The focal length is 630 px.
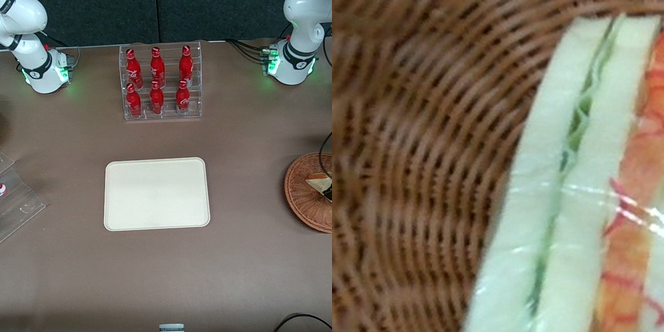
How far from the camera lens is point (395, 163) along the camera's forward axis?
0.23 meters

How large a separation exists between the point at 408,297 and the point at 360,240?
0.03 m

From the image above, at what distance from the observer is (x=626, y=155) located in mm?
148

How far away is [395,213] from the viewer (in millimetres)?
233

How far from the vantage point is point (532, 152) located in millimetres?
159

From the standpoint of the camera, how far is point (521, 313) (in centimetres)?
13.6

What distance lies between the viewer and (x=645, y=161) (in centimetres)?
14.6

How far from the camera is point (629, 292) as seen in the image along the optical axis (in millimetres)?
131

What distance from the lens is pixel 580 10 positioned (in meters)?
0.19

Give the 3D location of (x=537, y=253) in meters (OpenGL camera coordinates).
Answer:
(0.009, -0.020, -0.142)

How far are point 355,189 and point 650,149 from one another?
123 mm

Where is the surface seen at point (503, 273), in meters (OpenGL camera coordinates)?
(0.002, -0.024, -0.143)

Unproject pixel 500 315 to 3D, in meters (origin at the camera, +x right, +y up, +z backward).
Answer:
(0.001, -0.032, -0.138)

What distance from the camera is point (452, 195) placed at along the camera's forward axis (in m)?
0.22

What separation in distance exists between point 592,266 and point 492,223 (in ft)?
0.11
